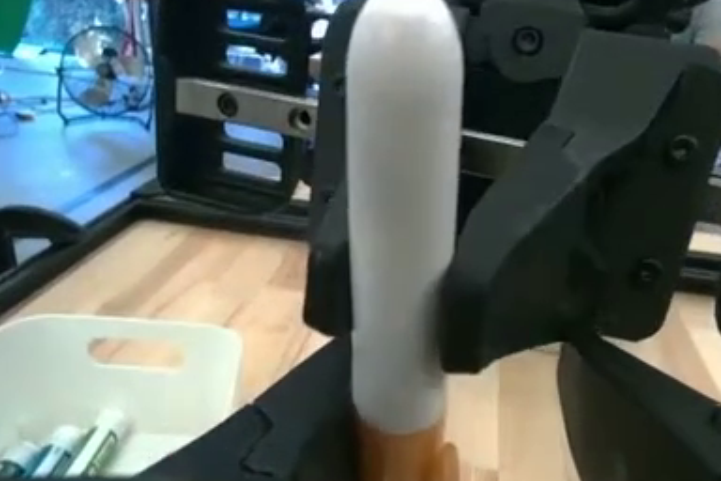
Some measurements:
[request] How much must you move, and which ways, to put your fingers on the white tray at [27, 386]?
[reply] Left 23.7 cm, then down 13.8 cm, then forward 20.8 cm.
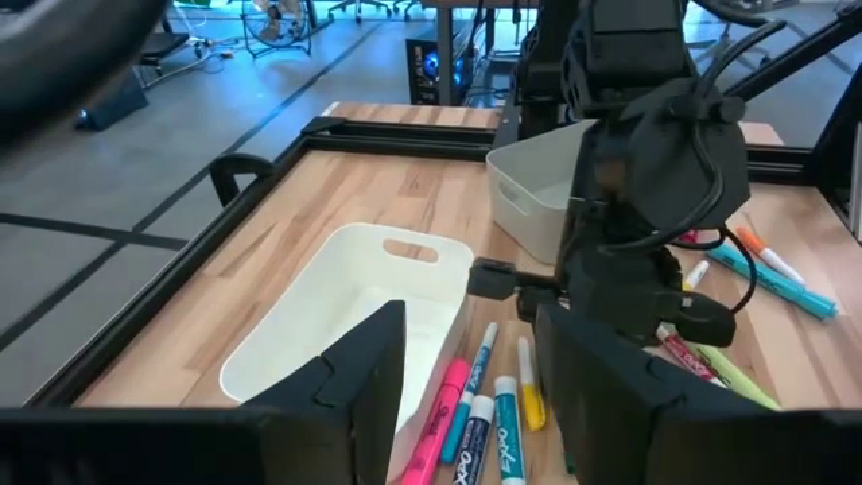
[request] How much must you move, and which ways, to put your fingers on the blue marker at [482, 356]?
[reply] Right 3.2 cm, then down 16.6 cm, then forward 23.2 cm.
